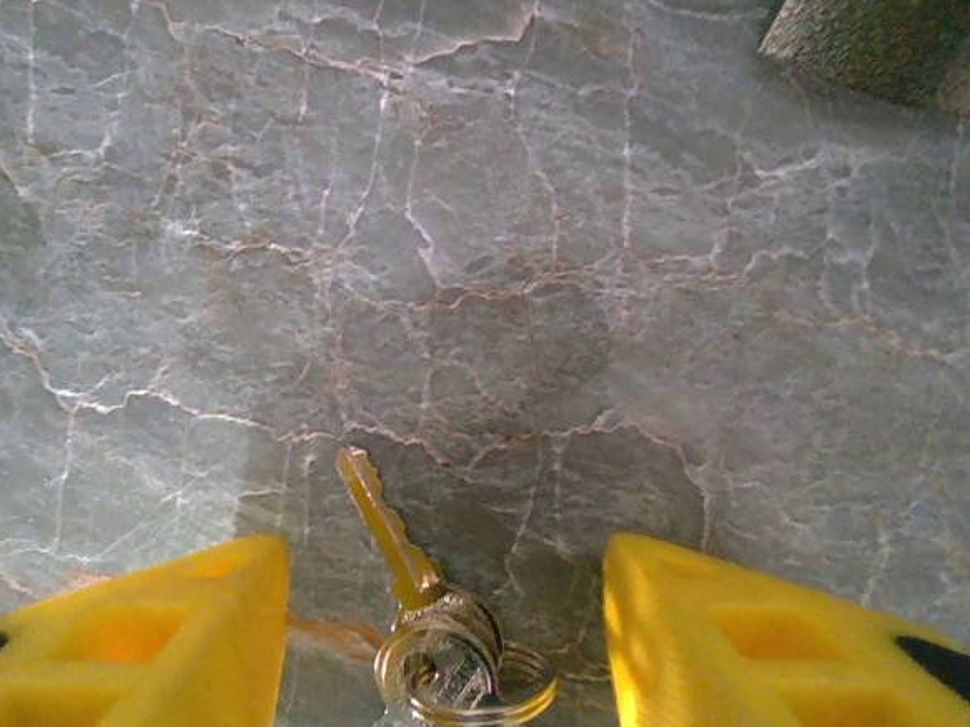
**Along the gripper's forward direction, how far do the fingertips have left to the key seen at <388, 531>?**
0.005 m from the fingertips.

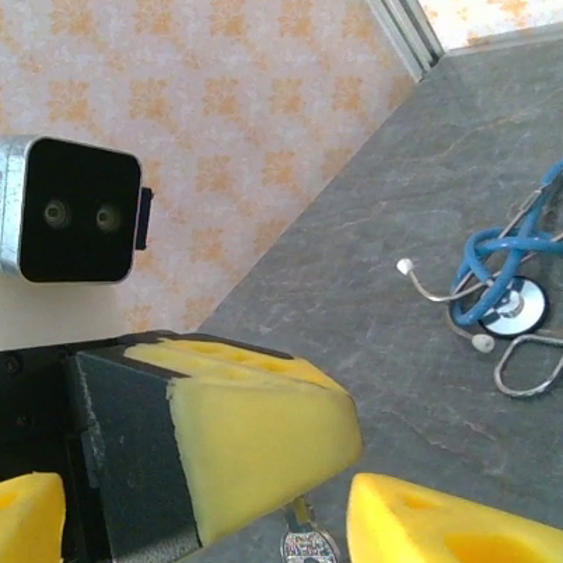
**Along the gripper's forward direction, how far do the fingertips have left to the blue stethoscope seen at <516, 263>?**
0.273 m from the fingertips.

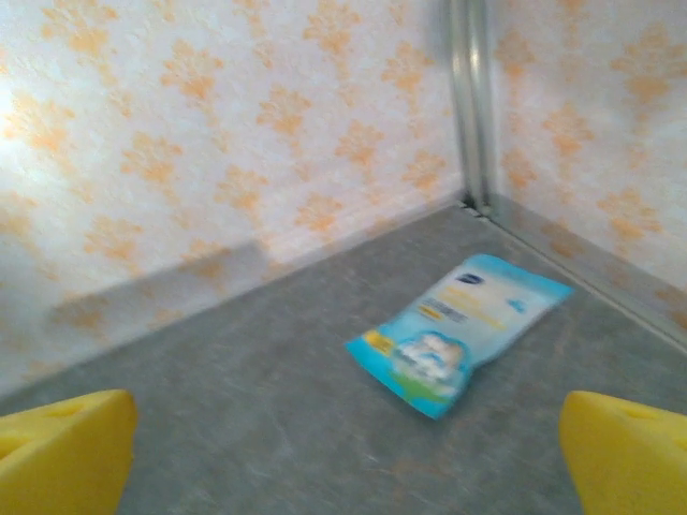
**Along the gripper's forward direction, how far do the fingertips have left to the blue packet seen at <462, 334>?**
0.196 m from the fingertips.

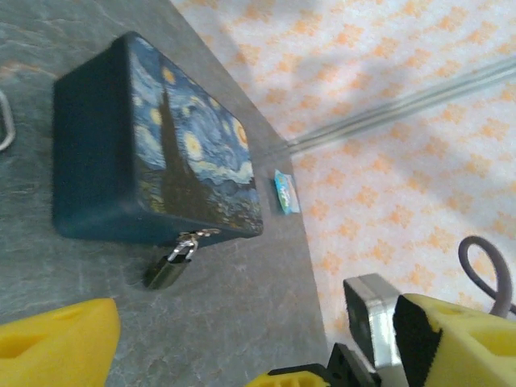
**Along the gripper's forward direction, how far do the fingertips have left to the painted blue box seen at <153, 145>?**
0.118 m from the fingertips.

